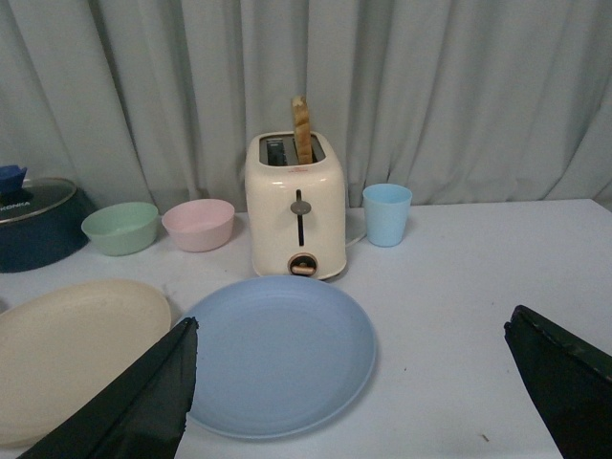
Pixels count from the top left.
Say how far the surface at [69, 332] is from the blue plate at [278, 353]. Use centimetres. 26.2 cm
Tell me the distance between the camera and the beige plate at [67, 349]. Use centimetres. 43.8 cm
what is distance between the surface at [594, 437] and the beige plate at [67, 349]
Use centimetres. 50.2 cm
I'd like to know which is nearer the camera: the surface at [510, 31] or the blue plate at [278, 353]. the blue plate at [278, 353]
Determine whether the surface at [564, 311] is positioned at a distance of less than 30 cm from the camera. no
